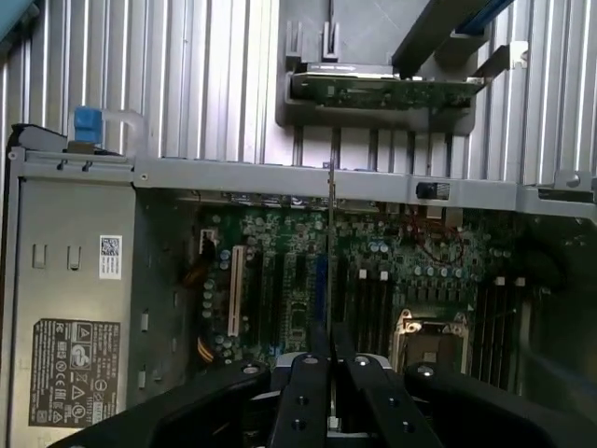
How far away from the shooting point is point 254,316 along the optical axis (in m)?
0.363

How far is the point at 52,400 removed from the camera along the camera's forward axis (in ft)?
0.698

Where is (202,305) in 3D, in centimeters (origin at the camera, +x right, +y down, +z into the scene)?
(-9.3, 7.6, 36.0)

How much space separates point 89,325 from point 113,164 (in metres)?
0.095

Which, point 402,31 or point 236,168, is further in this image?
point 402,31

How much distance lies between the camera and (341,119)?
0.374m

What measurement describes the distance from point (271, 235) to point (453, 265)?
18.5 centimetres

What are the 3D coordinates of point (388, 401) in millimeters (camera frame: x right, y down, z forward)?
(21, 40, 84)

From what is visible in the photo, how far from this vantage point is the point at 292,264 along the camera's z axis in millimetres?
365

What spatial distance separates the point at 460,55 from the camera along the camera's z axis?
36.6cm

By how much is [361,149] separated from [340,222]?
0.266 ft

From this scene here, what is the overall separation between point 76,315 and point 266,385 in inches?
6.52

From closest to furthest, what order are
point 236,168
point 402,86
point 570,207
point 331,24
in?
point 236,168 → point 570,207 → point 402,86 → point 331,24

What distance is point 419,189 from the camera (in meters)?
0.215

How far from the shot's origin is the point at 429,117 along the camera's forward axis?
374 millimetres

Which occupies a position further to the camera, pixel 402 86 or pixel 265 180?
pixel 402 86

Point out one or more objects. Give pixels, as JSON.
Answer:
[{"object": "ram", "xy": [331, 253]}]

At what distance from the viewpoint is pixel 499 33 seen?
1.265 feet
